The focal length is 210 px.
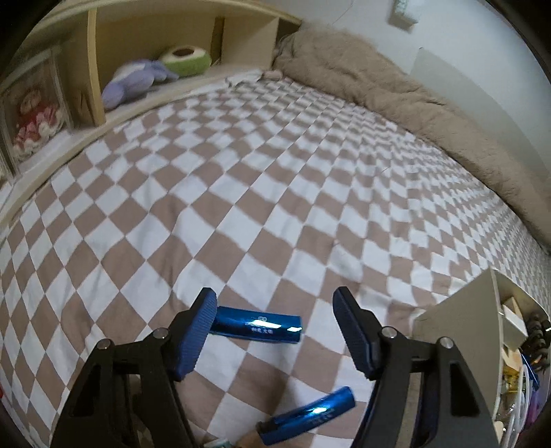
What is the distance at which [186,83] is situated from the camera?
16.47 inches

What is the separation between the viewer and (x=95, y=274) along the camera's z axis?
0.14 m

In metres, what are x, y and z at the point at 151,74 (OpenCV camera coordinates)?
(-0.270, -0.358, 0.307)

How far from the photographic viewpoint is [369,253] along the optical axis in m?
0.23

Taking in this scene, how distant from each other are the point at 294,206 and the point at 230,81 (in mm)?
486

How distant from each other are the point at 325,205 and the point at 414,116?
681 mm

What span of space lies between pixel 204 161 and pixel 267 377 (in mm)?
259

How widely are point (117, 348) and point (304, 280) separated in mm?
165

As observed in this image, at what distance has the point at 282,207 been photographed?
9.70 inches

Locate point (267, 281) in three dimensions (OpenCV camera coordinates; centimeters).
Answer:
(-0.5, 4.0, 18.6)

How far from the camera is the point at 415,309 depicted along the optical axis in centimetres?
19.1

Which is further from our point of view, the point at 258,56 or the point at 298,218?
the point at 258,56

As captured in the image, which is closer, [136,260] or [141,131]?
[136,260]

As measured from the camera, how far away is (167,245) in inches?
7.06

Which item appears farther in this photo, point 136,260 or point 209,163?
point 209,163

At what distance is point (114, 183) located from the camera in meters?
0.20

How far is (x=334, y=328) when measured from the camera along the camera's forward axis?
171mm

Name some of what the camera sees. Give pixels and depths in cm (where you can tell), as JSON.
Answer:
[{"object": "wooden shelf", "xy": [93, 69]}, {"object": "brown blanket", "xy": [413, 103], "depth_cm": 55.5}, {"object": "shiny blue lighter", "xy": [257, 325], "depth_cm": 14.6}, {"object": "box", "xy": [455, 327]}]
